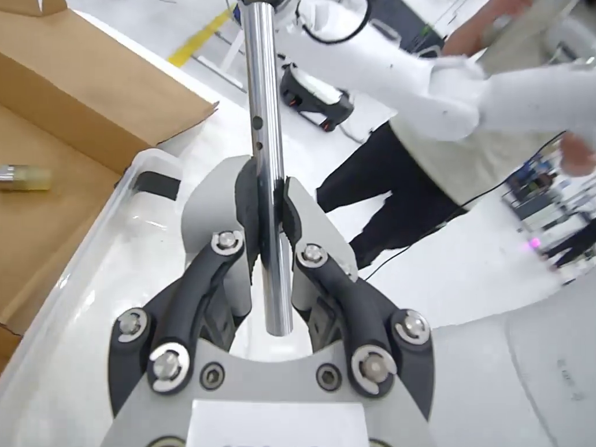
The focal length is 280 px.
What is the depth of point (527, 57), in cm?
53.9
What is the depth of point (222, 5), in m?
3.158
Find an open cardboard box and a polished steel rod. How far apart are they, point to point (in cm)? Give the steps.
Open cardboard box: pixel (55, 63), depth ≈ 33.8 cm
Polished steel rod: pixel (262, 63), depth ≈ 12.0 cm
Difference in the image plane ≈ 28.8 cm
Depth difference = 33.8 − 12.0 = 21.8 cm
Distance = √(difference in the image plane² + depth difference²) = √(28.8² + 21.8²) = 36.1 cm
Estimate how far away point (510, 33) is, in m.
0.562
